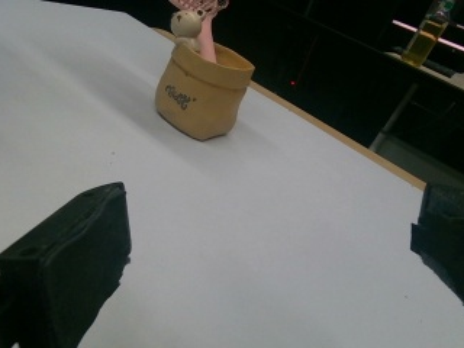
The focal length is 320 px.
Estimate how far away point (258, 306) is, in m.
0.18
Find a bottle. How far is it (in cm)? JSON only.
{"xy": [435, 22], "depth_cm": 107.5}
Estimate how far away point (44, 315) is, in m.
0.06
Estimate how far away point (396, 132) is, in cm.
159.6
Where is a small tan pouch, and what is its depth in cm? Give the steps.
Position in the image: (202, 86)
Edge pixels: (164, 72), (239, 105)
Size in pixels = sqrt((239 - 164)^2 + (105 - 72)^2) = 82 px
Real size: about 7.6 cm
Distance from the camera = focal length * real size / size in pixels = 320 * 7.6 / 82 = 29.7 cm
